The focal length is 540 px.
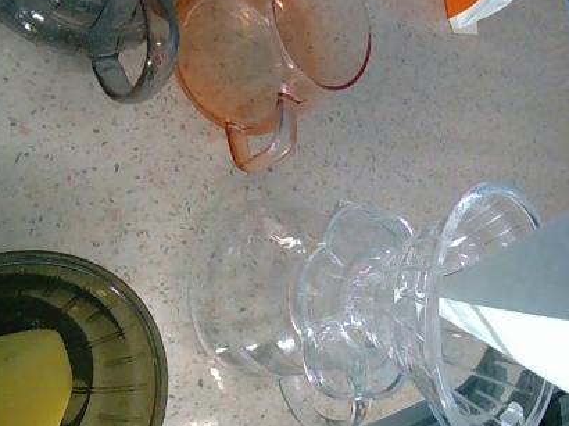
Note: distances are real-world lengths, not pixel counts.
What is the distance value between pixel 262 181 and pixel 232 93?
3.08 inches

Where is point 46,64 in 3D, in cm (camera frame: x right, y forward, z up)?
(-11.9, 27.4, 7.5)

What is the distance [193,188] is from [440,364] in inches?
7.40

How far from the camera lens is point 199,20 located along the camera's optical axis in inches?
11.67

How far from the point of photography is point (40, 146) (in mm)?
272

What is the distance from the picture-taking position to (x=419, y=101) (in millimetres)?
472

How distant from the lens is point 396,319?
0.208m

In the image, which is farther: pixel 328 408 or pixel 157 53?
pixel 328 408

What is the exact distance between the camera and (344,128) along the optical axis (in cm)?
40.9

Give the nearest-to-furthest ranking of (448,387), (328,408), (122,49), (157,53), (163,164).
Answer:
1. (448,387)
2. (157,53)
3. (122,49)
4. (163,164)
5. (328,408)

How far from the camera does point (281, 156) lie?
28.1cm

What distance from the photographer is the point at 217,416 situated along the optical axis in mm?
331

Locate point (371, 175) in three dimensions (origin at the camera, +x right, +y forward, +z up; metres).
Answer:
(0.069, 0.427, 0.030)

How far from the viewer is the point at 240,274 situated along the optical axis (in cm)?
34.4

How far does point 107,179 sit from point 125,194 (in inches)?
0.50

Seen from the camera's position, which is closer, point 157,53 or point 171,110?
point 157,53

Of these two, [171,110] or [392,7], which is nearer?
[171,110]

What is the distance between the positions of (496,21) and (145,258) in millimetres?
473

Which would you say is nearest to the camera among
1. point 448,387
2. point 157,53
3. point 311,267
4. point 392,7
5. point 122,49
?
point 448,387

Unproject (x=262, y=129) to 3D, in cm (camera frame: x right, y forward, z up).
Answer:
(-1.2, 30.2, 4.7)

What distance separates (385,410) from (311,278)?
225mm

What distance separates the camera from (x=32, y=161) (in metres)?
0.269

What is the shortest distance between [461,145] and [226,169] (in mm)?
272
